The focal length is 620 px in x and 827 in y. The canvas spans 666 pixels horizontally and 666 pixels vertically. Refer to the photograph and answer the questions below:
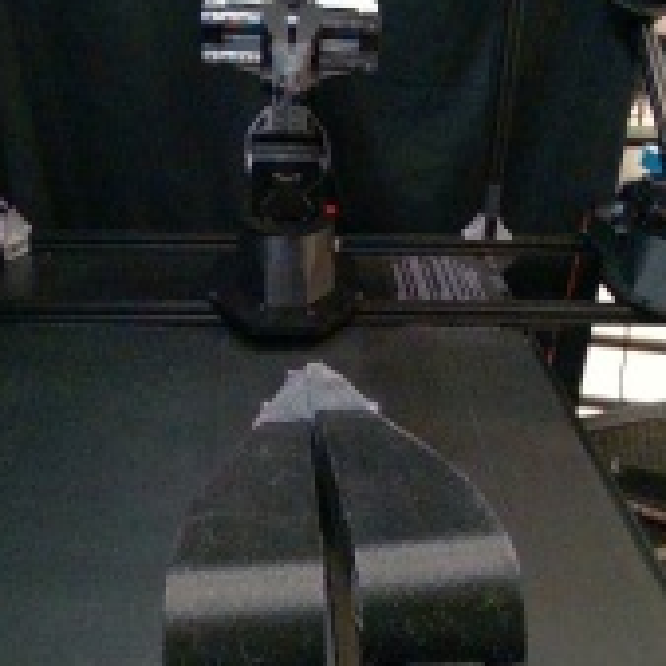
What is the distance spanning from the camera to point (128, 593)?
481mm

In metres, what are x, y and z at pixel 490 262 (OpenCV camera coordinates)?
(0.231, -0.079, 0.925)

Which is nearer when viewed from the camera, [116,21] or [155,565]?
[155,565]

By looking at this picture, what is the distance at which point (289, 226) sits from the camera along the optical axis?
0.744 meters

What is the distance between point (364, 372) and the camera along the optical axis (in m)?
0.716

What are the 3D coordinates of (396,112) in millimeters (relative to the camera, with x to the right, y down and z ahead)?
(93, -246, 918)

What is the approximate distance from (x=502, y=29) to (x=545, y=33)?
66 mm

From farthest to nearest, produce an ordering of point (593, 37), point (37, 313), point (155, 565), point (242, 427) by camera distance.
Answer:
1. point (593, 37)
2. point (37, 313)
3. point (242, 427)
4. point (155, 565)

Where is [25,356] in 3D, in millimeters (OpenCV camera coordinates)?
(-355, 21, 690)

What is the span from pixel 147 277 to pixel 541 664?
60.4 centimetres

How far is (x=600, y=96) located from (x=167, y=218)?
659 mm

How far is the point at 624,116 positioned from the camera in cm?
90.4

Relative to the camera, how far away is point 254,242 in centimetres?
74.3

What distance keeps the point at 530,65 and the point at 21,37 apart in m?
0.733

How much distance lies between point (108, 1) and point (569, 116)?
0.681m

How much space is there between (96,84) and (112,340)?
0.322 meters

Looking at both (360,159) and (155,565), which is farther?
(360,159)

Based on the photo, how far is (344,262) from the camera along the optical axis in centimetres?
87.5

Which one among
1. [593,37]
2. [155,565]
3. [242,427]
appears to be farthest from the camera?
[593,37]

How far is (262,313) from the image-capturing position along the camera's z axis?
75.0cm

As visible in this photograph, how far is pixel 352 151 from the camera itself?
0.935 metres

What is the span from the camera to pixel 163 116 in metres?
0.891

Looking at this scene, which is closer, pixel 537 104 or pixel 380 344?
pixel 380 344
